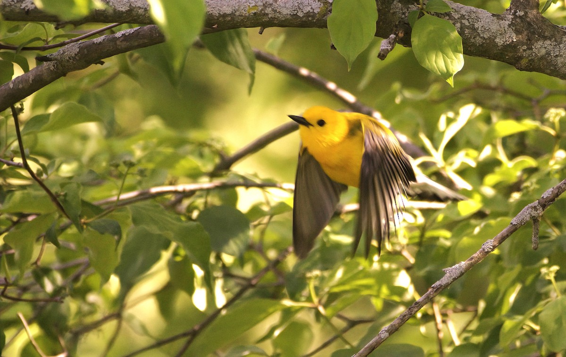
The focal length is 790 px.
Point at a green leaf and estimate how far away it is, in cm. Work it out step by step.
Position in the image: (175, 233)
Edge pixels: (131, 204), (209, 258)
Size in the image = sqrt((209 - 131)^2 + (258 - 204)^2) = 95 px
True size ≈ 5.7 cm
Distance from the camera = focal length * true size / size in the image = 790 * 5.7 / 95 = 47.4 cm
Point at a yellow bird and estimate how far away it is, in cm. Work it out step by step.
Position in the image: (348, 166)
Edge pixels: (353, 113), (353, 250)
Size in the image = 250 - 113 = 137 px
True size ≈ 10.2 cm
Distance from the camera = focal length * true size / size in the image = 790 * 10.2 / 137 = 58.8 cm
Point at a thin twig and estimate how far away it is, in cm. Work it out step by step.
Position in the image: (187, 189)
Edge pixels: (94, 203), (292, 184)
Size in the image = sqrt((292 - 94)^2 + (203 - 184)^2) = 199 px
True size ≈ 14.3 cm
Distance from the camera = focal length * true size / size in the image = 790 * 14.3 / 199 = 56.8 cm
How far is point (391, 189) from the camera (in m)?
0.51
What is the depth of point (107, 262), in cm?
48.5
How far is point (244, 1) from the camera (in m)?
0.41
